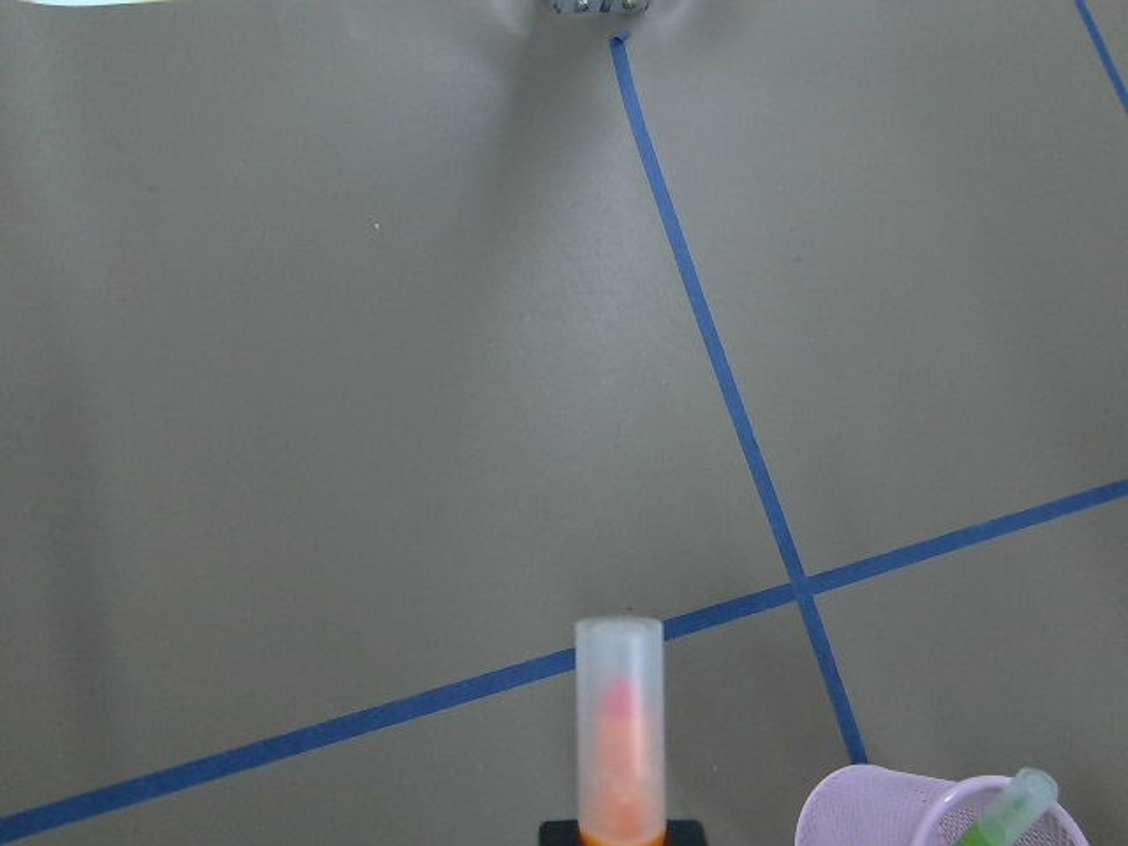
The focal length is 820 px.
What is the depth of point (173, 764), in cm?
35.5
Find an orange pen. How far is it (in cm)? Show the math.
Location: (617, 742)
Edges: (577, 732), (664, 731)
Apparent size = sqrt((664 - 577)^2 + (732 - 731)^2) = 87 px
Real size ≈ 1.9 cm
Distance from the camera = focal length * real size / apparent size = 820 * 1.9 / 87 = 17.9 cm
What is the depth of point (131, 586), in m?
0.370
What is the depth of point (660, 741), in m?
0.176
